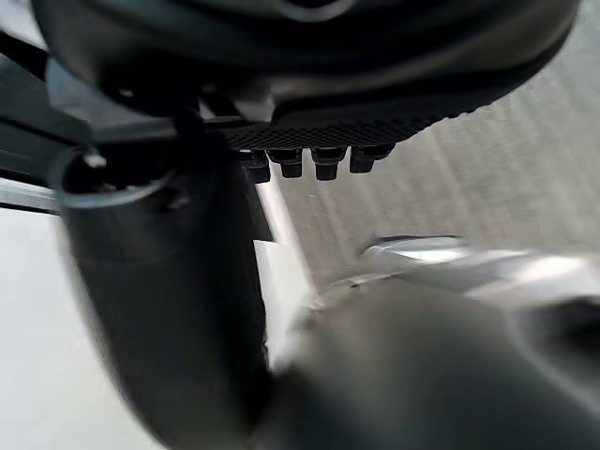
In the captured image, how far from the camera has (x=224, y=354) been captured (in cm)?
6.5

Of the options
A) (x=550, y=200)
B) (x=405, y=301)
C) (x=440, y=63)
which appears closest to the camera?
(x=440, y=63)

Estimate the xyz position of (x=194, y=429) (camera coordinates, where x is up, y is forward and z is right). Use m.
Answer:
(-0.053, 0.075, -0.029)

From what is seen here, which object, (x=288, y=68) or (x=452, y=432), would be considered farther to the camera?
(x=452, y=432)

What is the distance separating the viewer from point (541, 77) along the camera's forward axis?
0.547 meters

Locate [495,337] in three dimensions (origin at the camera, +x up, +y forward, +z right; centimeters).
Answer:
(-3.2, 8.3, 5.5)

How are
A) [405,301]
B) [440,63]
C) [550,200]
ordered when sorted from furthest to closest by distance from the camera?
[550,200] → [405,301] → [440,63]

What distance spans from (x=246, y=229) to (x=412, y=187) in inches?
23.27

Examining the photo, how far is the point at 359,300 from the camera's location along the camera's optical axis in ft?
0.421

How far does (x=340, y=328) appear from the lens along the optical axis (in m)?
0.109

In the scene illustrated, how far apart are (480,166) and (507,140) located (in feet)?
0.226

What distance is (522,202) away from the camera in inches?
21.21

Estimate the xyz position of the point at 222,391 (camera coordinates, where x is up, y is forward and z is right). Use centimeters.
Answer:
(-4.0, 6.9, -2.0)

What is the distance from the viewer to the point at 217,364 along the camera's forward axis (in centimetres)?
6.5

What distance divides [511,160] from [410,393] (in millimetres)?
621

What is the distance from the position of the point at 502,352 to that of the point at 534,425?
0.062 feet

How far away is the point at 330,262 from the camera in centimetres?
63.6

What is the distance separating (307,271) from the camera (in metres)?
0.651

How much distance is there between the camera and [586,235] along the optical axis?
50.5 centimetres

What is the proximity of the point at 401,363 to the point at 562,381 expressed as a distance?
0.039 m

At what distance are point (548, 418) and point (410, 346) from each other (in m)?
0.037

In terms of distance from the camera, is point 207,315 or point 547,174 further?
point 547,174
